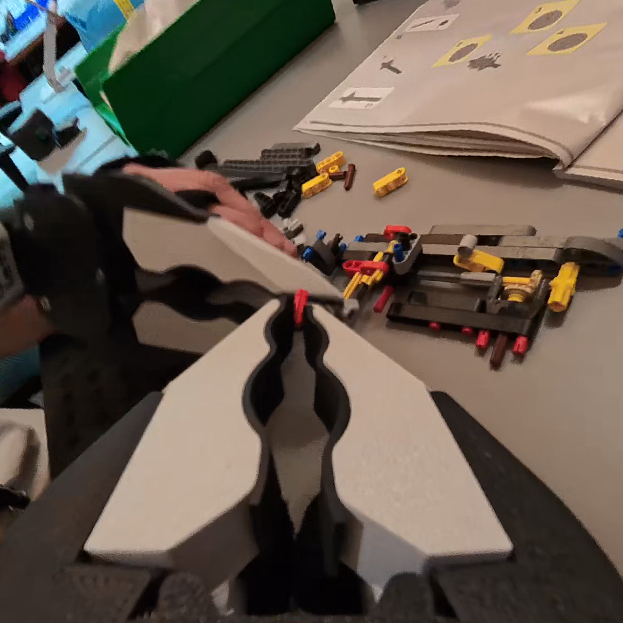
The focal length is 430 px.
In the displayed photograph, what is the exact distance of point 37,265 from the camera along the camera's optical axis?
21.4cm

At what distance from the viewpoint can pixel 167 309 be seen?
20.1cm

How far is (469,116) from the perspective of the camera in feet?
0.938

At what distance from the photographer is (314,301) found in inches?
7.18

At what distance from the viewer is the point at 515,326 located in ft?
0.634

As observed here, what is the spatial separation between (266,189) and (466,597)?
0.364m

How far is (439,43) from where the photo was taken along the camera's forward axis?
0.397 metres

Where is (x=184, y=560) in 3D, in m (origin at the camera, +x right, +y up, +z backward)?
(-0.019, -0.037, -0.060)

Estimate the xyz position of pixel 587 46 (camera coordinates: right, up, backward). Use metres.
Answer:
(0.168, 0.159, -0.286)

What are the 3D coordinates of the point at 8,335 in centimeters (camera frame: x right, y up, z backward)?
(-23.8, -2.1, -33.5)

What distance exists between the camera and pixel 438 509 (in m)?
0.068

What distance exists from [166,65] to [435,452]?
507 millimetres

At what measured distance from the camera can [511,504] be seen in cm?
6.9

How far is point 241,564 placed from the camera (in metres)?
0.068

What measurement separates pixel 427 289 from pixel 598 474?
0.115 metres
